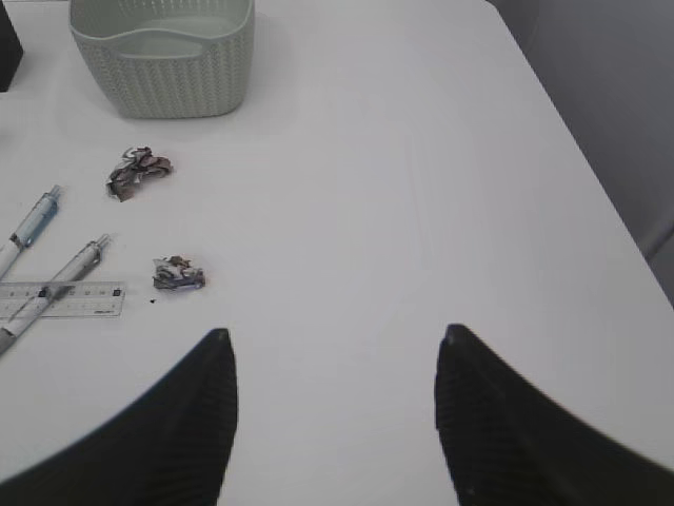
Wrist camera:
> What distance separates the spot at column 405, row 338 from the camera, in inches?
14.6 inches.
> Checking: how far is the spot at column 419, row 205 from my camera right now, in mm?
451 millimetres.
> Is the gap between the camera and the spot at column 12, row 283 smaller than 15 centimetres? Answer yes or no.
No.
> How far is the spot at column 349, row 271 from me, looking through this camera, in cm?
40.4 centimetres.
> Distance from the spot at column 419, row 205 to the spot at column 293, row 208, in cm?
11.0 centimetres.
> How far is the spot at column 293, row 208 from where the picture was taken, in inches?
17.4 inches.
